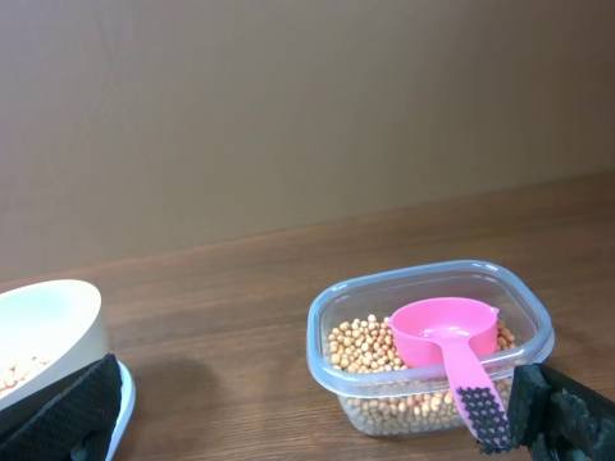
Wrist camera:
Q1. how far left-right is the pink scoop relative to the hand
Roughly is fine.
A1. 9 cm right, more or less.

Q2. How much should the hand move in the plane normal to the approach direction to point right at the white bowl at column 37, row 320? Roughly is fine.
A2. Shift 26 cm left and 16 cm down.

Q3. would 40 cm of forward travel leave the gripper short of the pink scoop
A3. No

